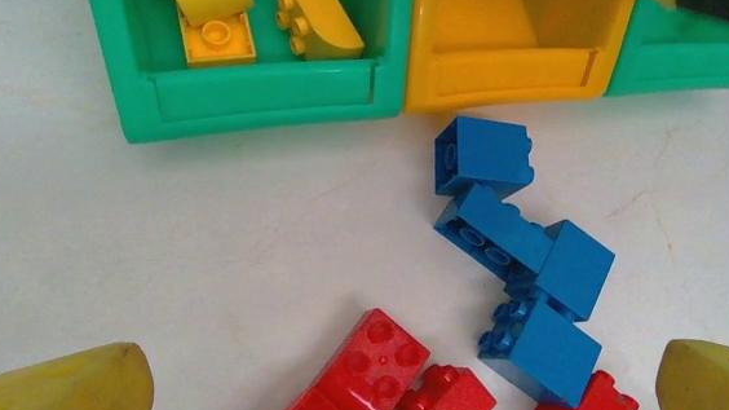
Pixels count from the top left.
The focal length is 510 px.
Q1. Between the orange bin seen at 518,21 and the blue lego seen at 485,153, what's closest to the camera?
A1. The blue lego.

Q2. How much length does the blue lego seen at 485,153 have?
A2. 48 mm.

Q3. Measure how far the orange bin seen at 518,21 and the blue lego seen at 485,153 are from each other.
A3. 116 mm.

